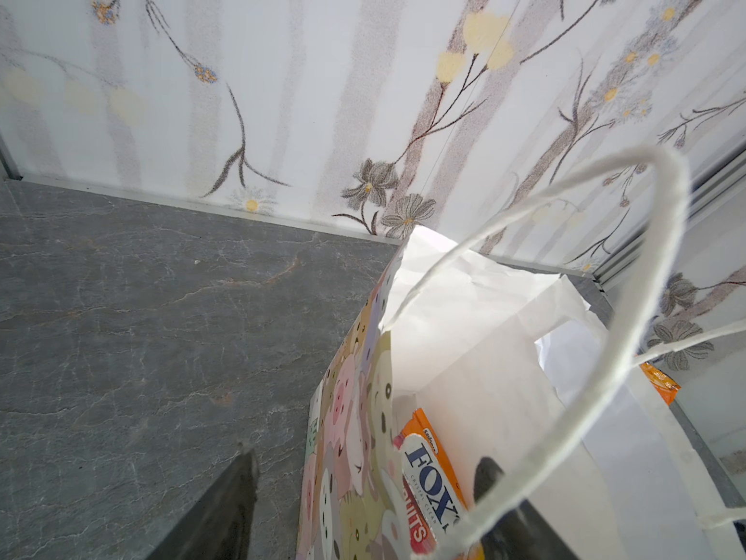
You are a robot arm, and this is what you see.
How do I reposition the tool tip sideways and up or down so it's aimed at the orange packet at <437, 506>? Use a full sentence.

You point straight at the orange packet at <437, 506> after moving 2.5 in right and 7.7 in down.

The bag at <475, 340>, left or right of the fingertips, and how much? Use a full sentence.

I need to move sideways to line up with the bag, and the move is 3.7 in right.

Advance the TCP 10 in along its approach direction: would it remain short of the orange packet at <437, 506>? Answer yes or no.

No.

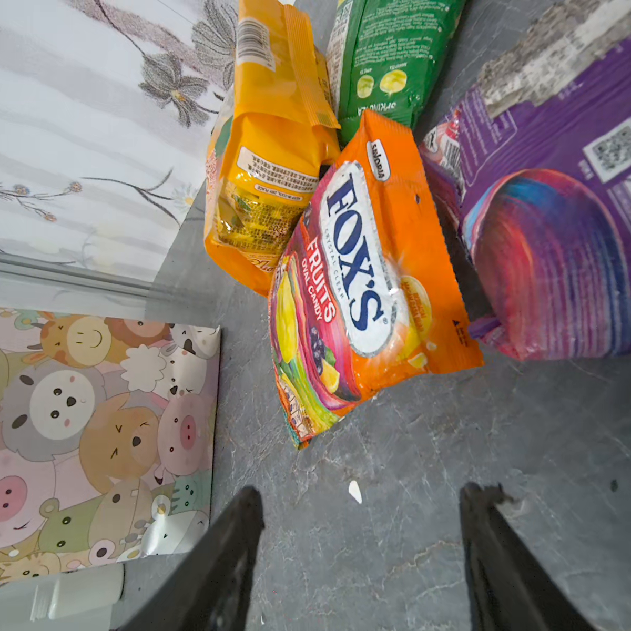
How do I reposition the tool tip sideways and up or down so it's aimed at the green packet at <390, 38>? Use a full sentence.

You point straight at the green packet at <390, 38> after moving 0.8 in right and 4.7 in up.

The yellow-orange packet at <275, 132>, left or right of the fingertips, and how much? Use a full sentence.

I need to move sideways to line up with the yellow-orange packet at <275, 132>, and the move is 1.6 in left.

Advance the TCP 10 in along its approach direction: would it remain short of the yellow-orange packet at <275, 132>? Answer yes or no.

No.

